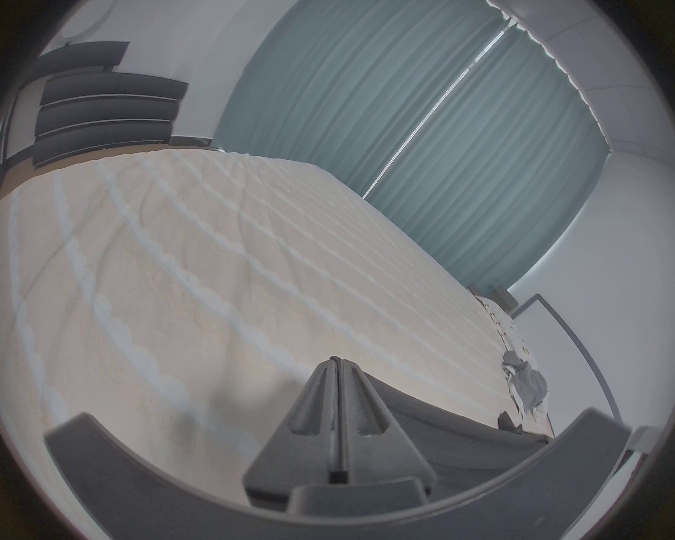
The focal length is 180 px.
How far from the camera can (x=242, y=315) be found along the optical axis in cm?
15.5

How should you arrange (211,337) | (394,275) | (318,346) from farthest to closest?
(394,275)
(318,346)
(211,337)

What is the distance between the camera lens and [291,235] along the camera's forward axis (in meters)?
0.308

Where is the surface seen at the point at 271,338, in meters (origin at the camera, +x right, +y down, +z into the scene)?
(-0.061, 0.063, 0.158)

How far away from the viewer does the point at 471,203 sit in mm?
1150

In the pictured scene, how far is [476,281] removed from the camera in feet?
4.772

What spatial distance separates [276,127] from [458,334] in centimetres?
184.8

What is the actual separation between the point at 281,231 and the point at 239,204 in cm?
8.8

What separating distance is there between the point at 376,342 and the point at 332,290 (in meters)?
0.097

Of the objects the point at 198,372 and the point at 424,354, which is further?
the point at 424,354

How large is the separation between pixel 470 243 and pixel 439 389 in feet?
4.843

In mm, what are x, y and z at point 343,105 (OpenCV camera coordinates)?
(49, -1240, 1083)

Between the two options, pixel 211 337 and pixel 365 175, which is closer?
pixel 211 337

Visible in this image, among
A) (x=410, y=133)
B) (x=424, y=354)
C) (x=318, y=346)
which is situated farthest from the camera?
(x=410, y=133)

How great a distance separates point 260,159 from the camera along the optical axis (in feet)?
1.673

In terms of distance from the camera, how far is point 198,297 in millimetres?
138

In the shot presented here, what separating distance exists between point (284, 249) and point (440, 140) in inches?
56.10

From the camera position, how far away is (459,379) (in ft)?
0.961

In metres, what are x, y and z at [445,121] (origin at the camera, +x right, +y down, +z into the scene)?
(0.770, -1.051, 0.943)

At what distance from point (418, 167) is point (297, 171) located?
3.214 ft

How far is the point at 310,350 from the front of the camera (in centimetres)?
17.3

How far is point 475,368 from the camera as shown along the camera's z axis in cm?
37.2

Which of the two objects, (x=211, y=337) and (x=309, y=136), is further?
(x=309, y=136)
